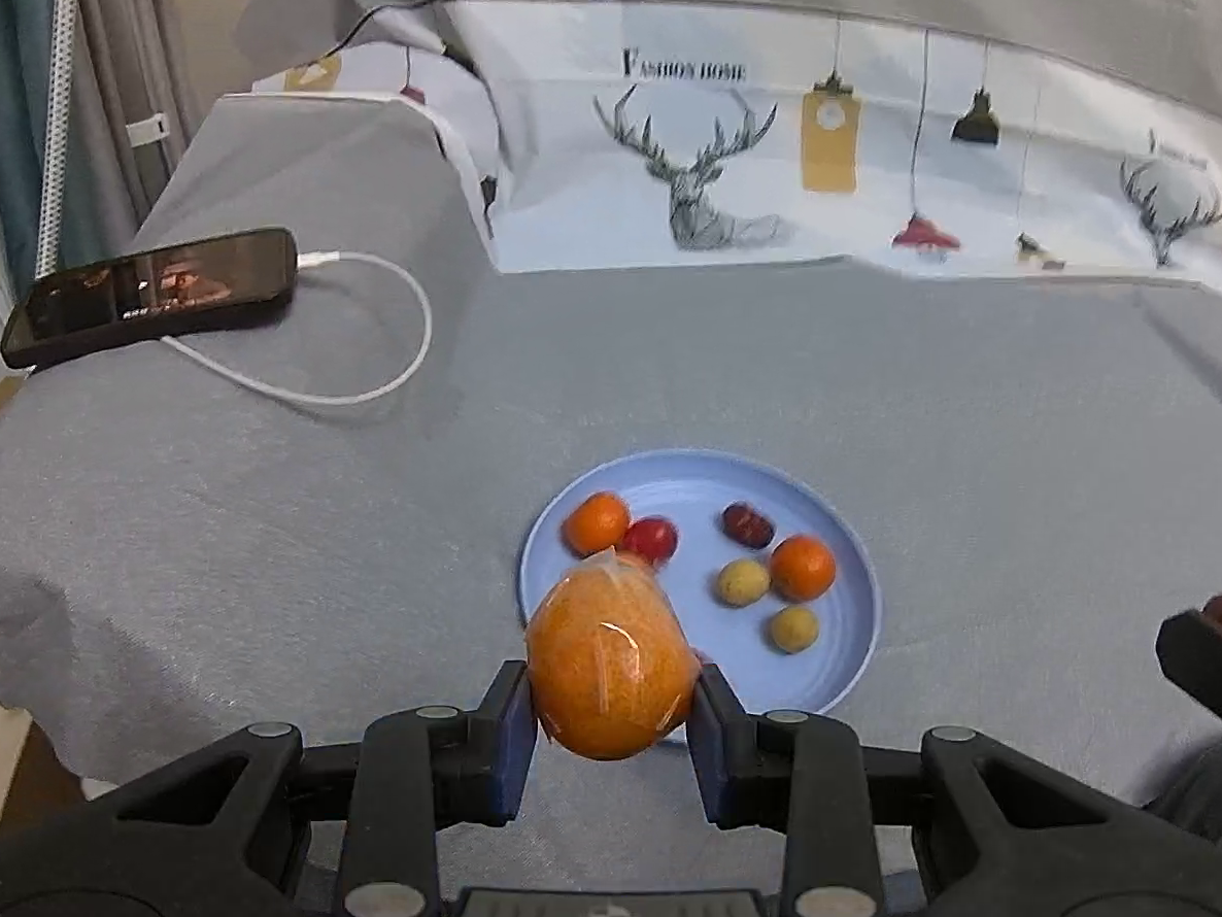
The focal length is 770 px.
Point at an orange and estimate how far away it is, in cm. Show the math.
Location: (801, 568)
Edges: (778, 545), (825, 592)
Size in pixels = sqrt((825 - 778)^2 + (592 - 545)^2) = 66 px
True size ≈ 3.7 cm
Depth = focal length * true size / size in pixels = 770 * 3.7 / 66 = 43.2 cm
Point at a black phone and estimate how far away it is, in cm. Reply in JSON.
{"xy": [228, 279], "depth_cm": 33.5}
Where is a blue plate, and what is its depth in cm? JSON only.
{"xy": [680, 483], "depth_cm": 47.6}
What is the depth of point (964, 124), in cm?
68.7
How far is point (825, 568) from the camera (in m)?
0.414
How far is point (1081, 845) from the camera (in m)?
0.062
